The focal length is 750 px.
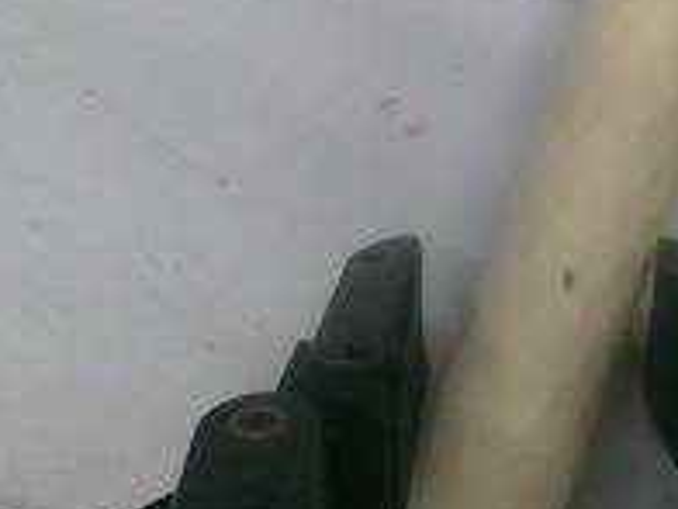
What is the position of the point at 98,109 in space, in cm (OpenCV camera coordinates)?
(-3.9, -2.4, 13.5)

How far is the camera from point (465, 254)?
0.116 m

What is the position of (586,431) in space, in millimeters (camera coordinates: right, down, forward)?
(29, 21, 84)

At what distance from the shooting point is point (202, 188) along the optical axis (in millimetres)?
127

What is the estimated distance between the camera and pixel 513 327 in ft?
0.307

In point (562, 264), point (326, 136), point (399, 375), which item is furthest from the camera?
point (326, 136)

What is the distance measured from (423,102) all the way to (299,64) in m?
0.022

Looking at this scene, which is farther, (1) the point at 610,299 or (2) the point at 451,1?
(2) the point at 451,1

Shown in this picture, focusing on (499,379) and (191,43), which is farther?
(191,43)

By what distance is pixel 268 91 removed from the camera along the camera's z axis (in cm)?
13.1

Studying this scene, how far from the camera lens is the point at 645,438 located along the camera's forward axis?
0.103 meters

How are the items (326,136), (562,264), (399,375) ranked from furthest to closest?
1. (326,136)
2. (562,264)
3. (399,375)

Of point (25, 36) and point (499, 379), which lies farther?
point (25, 36)

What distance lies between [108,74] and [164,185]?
0.024 meters

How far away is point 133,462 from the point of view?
11.3 centimetres

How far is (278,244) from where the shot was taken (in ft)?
0.398

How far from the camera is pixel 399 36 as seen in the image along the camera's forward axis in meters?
0.131

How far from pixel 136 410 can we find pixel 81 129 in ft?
0.159

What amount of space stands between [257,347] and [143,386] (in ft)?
0.057

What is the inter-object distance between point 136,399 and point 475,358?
0.054 meters

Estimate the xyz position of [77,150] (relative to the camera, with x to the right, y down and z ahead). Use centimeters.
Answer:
(-4.1, -1.7, 13.2)

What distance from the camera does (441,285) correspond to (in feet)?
0.378
